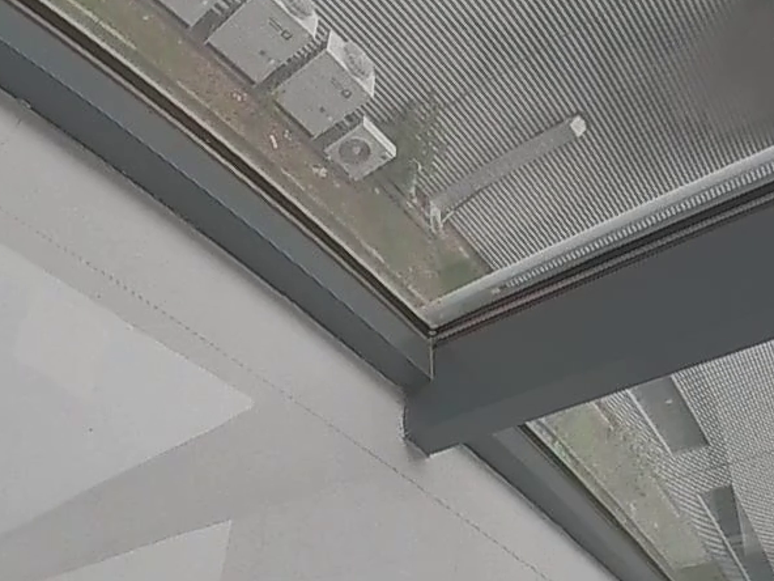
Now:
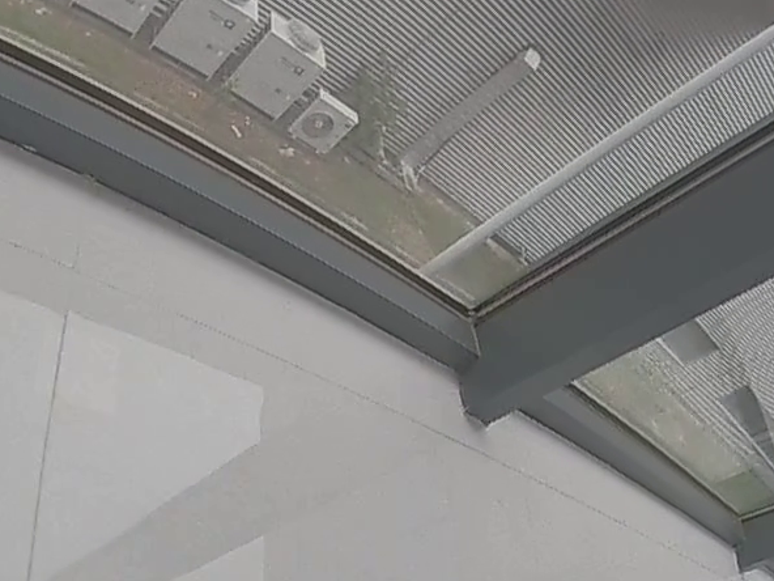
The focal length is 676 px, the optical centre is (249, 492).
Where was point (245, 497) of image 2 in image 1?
[135, 480]
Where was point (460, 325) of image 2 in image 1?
[417, 343]
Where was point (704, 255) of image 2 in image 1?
[693, 312]
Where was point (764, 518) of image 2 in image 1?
out of view
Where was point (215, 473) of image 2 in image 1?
[106, 447]
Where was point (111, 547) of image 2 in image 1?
out of view
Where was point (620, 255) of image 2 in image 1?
[604, 300]
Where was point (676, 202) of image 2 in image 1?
[674, 252]
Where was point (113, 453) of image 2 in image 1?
out of view
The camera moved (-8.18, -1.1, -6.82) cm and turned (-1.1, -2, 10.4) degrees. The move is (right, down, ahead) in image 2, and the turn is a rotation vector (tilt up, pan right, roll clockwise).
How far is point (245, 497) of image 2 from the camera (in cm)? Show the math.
In image 1: (135, 480)
Lens distortion: small
Corrected for the turn = (135, 480) rotated by (1.1, 2, -10.4) degrees = (158, 486)
Disparity in x = 158 - 245 = -87 px
Pixels from centre = 158 - 249 = -91 px
Depth = (focal length * move right - pixels from centre * move ahead) / disparity = (676 * (-8.18) - (-91) * (-6.82)) / (-87) = (-5529.68 - 620.62) / (-87) = -6150.3 / (-87) = 70.7 cm
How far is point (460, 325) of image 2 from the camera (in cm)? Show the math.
In image 1: (417, 343)
Lens distortion: too large to triangulate
Depth: about 100.3 cm
